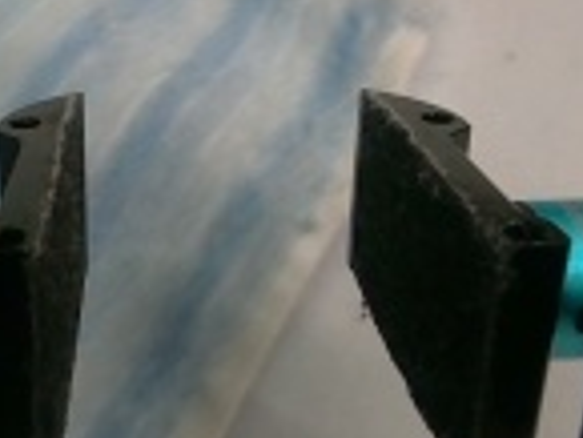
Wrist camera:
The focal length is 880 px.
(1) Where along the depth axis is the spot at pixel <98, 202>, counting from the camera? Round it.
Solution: Approx. 13 cm.
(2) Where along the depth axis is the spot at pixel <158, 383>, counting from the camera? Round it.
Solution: Approx. 12 cm.
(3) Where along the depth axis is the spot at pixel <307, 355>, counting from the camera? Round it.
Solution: Approx. 13 cm.
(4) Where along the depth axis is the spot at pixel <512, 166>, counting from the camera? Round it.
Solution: Approx. 14 cm.
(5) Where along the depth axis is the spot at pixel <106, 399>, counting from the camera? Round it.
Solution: Approx. 12 cm.
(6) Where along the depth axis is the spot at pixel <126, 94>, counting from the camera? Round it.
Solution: Approx. 14 cm.
